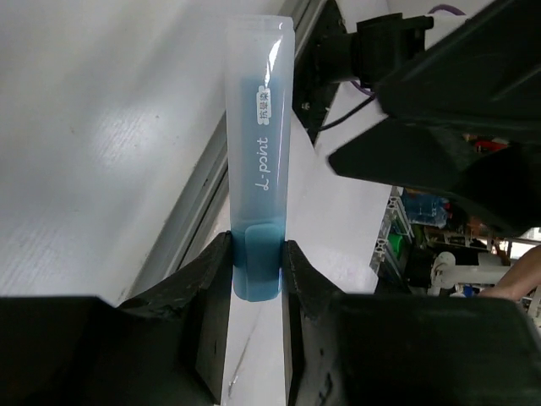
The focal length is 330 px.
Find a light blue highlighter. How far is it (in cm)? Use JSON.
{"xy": [259, 51], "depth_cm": 10.4}
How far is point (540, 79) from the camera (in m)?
0.10
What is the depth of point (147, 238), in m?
0.30
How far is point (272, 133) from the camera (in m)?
0.12
